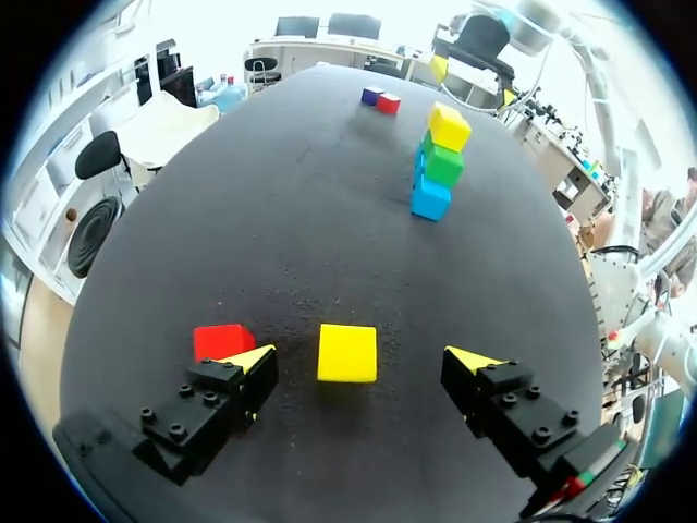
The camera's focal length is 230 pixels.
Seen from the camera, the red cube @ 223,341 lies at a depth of 103 mm.
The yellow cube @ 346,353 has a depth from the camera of 115 mm.
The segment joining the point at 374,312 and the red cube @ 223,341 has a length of 102 mm.
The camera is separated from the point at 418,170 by 233 mm.
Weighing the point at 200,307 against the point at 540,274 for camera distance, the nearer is the point at 200,307.
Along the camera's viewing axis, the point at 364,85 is 446 mm out.
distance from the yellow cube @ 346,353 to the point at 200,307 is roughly 110 mm
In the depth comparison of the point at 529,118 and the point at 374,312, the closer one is the point at 374,312.
